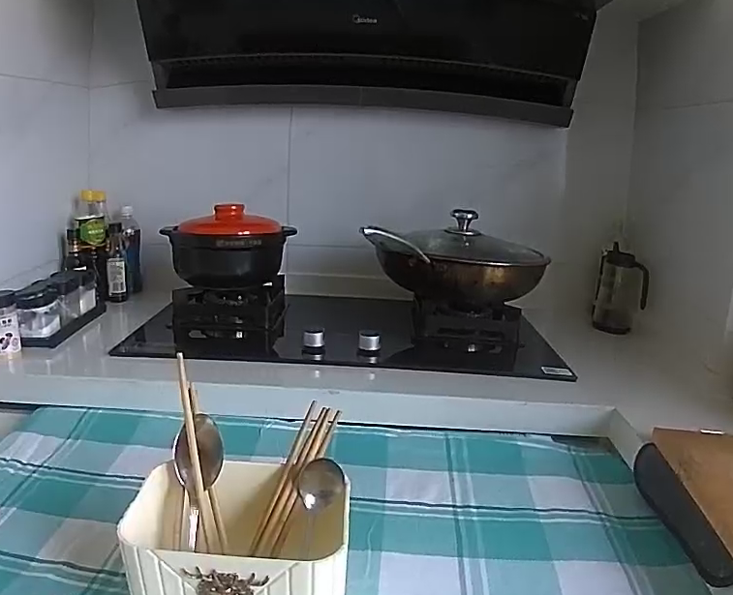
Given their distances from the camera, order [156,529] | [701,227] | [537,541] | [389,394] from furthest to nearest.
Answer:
[701,227]
[389,394]
[537,541]
[156,529]

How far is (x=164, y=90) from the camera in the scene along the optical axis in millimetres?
1185

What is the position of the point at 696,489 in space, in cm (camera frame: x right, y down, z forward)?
(36.6, 19.1, 55.6)

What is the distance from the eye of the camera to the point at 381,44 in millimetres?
1115

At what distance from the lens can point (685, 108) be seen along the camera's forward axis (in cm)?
102.5

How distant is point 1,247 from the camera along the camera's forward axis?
94.6cm

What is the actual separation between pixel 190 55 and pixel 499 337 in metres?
0.82

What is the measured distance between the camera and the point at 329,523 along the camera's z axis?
42.5 centimetres

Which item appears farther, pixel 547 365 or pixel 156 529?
pixel 547 365

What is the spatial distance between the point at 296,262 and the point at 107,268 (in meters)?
0.43

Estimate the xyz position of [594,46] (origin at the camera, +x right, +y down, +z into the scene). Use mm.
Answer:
(524, -610, 1241)

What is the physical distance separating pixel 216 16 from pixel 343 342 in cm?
69.3

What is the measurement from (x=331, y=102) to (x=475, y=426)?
0.75m

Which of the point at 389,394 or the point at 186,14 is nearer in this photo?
the point at 389,394

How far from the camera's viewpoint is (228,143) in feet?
4.29

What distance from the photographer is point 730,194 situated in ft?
2.87

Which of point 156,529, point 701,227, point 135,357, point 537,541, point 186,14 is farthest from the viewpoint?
point 186,14

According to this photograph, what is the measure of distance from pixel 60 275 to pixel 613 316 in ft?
3.82

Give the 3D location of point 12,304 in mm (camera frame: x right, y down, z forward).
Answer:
(-579, -14, 861)

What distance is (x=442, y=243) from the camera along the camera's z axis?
100.9 centimetres

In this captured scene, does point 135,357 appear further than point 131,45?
No

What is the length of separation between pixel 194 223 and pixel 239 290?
0.15 metres

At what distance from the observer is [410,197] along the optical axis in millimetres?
1330
